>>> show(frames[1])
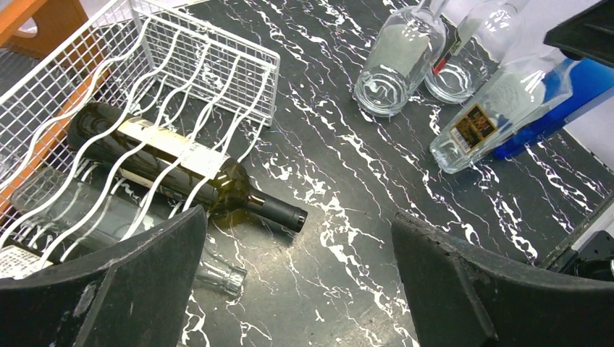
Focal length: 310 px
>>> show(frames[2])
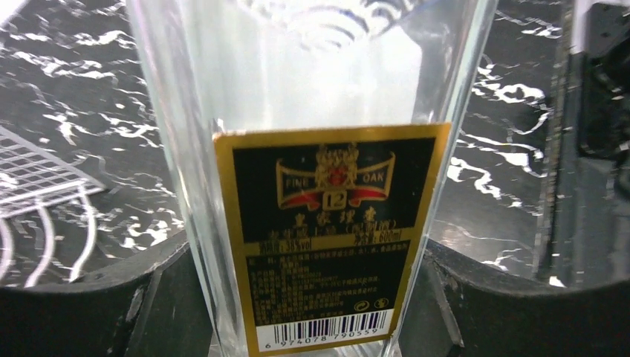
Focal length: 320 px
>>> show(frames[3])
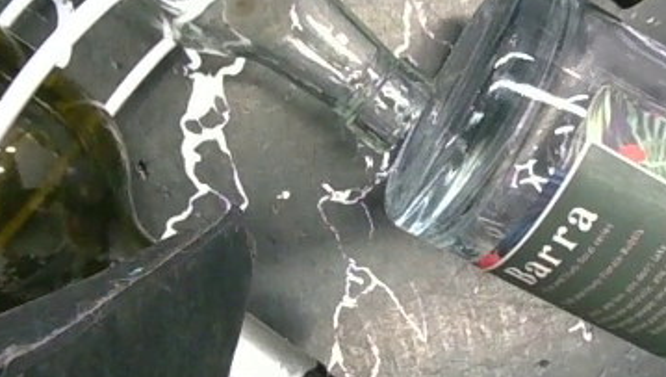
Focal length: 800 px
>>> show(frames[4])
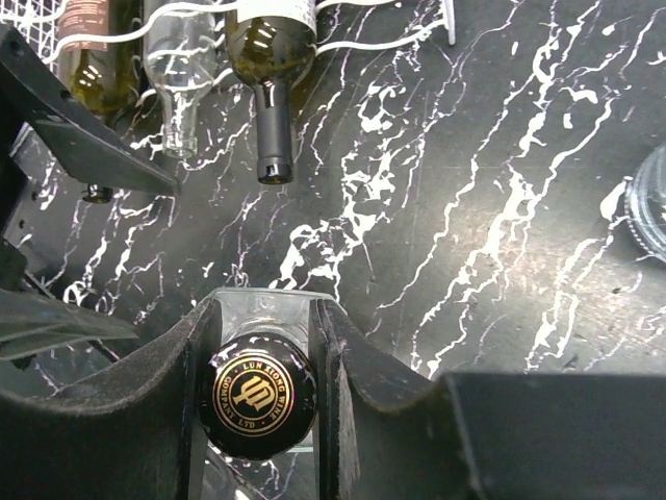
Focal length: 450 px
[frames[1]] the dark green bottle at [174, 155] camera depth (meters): 0.35
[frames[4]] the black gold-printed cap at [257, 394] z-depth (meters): 0.10
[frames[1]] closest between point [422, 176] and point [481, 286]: point [481, 286]
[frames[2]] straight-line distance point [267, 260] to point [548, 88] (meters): 0.37
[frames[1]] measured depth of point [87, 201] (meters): 0.34
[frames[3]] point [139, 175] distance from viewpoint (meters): 0.29
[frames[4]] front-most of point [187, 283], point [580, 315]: point [580, 315]
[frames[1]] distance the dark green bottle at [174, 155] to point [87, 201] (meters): 0.11
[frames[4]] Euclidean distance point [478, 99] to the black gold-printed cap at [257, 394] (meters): 0.32
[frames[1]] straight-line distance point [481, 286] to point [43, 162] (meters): 0.46
